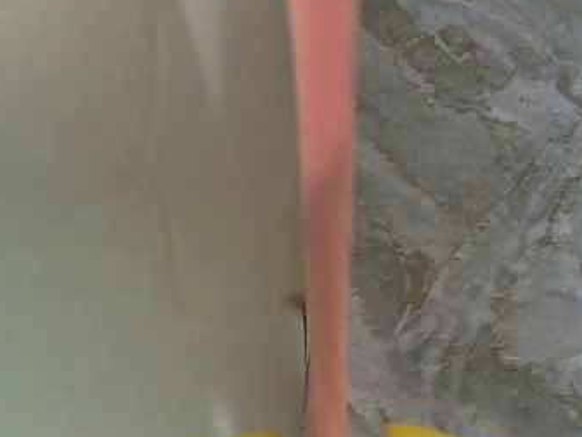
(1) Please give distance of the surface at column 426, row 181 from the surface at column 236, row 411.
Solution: 16.3 cm
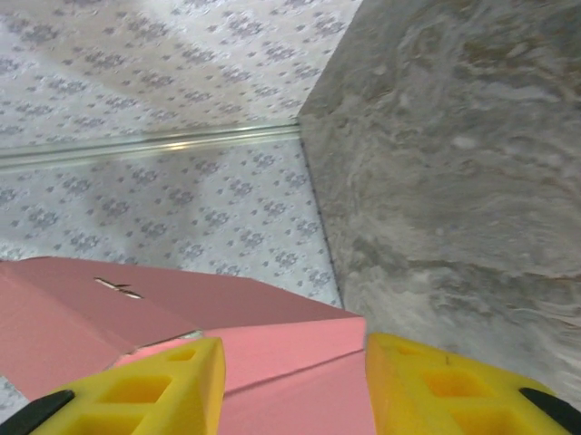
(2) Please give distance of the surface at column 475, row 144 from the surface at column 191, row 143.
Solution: 58.3 cm
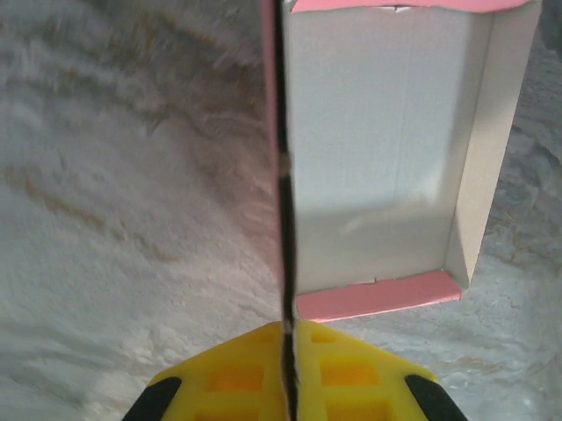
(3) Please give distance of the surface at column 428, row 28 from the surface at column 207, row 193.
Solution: 17.2 cm
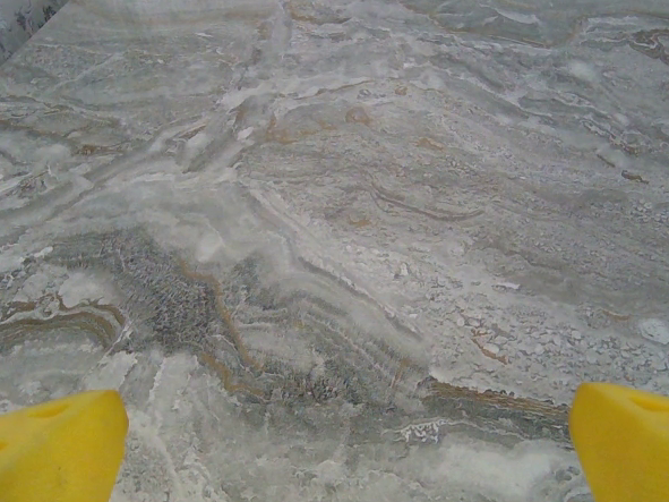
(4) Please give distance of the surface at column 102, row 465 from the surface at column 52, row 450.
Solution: 1.7 cm
